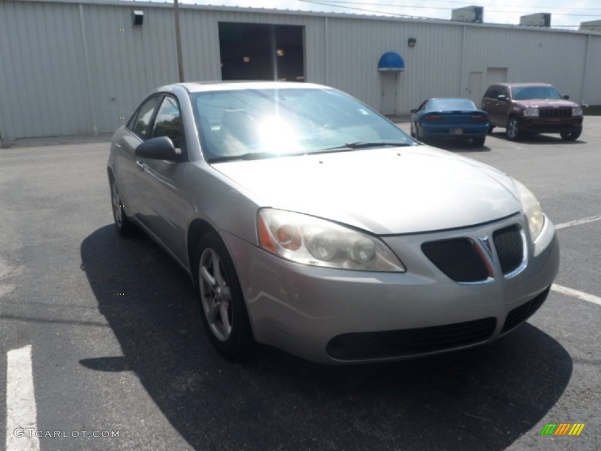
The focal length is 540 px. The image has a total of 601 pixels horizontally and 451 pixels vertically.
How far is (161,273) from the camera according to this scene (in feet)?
14.8

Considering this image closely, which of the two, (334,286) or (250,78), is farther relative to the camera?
(250,78)

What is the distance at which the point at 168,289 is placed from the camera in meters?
4.16

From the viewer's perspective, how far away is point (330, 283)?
2.33 metres

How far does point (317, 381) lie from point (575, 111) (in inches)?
575

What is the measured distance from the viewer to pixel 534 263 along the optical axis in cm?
268

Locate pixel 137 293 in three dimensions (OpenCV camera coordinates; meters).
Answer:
(-1.23, 0.52, 4.09)

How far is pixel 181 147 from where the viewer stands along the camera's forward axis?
361 centimetres

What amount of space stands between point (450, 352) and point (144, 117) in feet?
11.7

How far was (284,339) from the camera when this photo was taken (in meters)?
2.54

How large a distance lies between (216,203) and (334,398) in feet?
3.89

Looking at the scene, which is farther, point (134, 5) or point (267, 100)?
point (134, 5)

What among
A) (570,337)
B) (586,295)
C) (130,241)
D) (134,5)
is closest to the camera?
(570,337)

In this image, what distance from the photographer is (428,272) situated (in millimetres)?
2375

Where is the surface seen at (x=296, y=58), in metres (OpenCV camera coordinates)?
(-0.27, -10.39, 33.69)

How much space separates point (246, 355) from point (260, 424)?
19.9 inches

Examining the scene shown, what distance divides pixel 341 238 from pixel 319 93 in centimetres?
221

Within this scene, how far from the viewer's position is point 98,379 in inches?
113

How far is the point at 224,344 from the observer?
9.79 ft

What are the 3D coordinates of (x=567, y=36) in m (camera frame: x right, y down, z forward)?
(15.67, -11.12, 31.81)

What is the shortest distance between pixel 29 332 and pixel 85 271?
1.20 meters

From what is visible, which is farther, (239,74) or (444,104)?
(239,74)

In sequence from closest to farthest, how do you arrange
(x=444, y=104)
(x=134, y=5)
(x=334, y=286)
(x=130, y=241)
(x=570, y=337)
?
(x=334, y=286)
(x=570, y=337)
(x=130, y=241)
(x=444, y=104)
(x=134, y=5)
